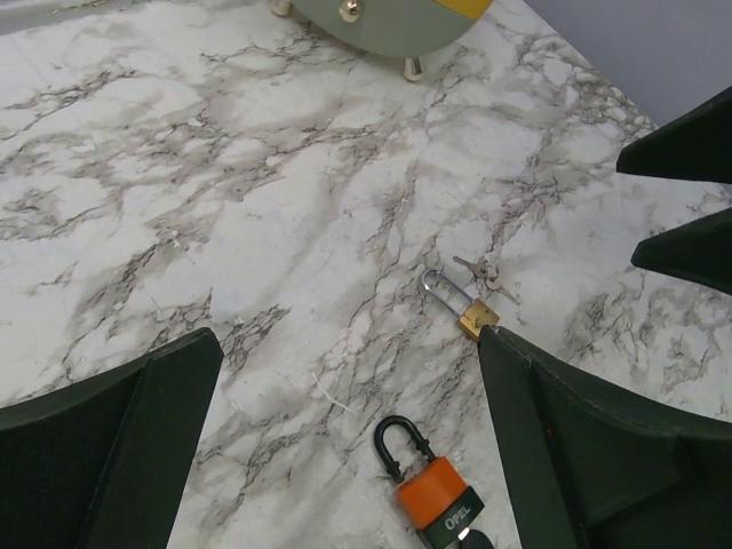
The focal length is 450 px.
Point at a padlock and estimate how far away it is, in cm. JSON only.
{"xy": [438, 502], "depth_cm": 28.3}
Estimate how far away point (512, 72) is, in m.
0.54
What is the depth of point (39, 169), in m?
0.32
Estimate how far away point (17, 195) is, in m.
0.31
